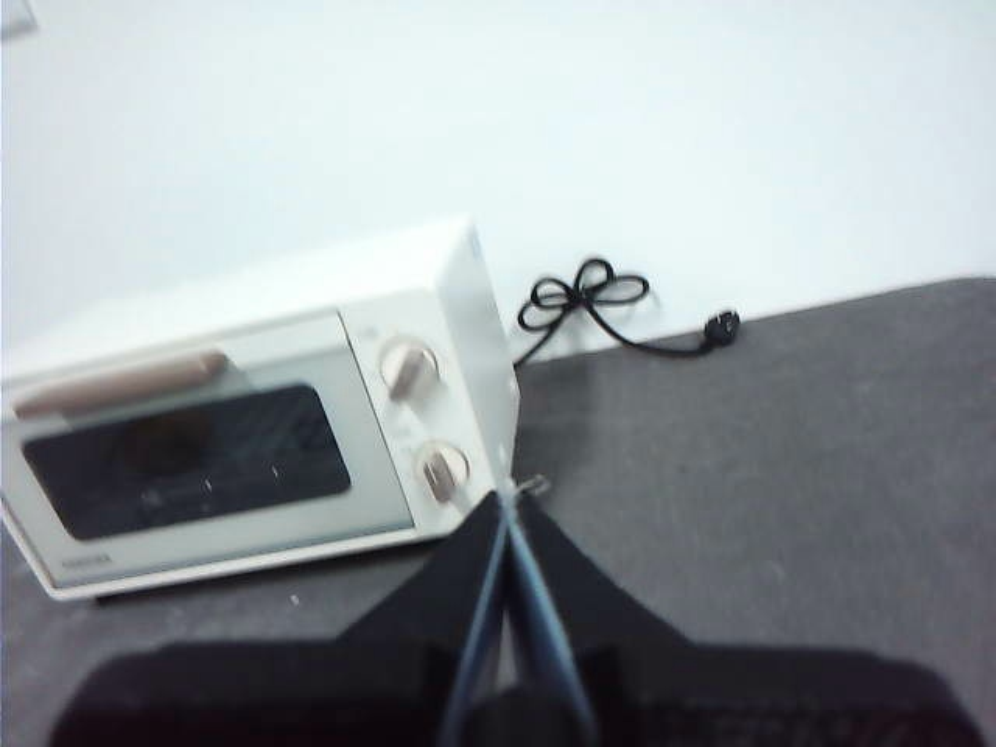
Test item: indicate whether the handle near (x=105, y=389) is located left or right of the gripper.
left
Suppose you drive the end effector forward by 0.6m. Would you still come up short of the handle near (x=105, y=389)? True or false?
false
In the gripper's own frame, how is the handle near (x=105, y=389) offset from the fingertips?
left: 0.252m; down: 0.097m; forward: 0.291m
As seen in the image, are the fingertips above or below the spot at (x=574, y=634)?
above
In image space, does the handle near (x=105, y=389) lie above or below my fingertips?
above
